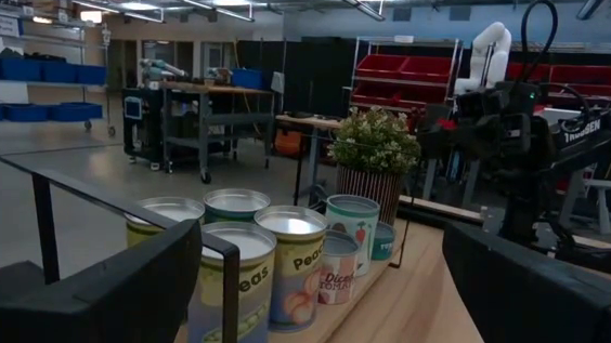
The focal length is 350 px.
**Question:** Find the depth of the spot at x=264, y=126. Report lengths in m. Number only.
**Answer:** 4.55

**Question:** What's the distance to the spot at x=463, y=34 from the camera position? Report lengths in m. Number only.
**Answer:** 4.19

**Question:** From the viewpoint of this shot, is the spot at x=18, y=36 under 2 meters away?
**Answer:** no

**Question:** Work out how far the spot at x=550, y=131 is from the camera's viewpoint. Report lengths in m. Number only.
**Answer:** 0.60

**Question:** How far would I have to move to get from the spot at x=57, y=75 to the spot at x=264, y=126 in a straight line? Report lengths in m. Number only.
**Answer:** 2.48

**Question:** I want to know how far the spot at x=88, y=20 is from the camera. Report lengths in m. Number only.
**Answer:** 4.57

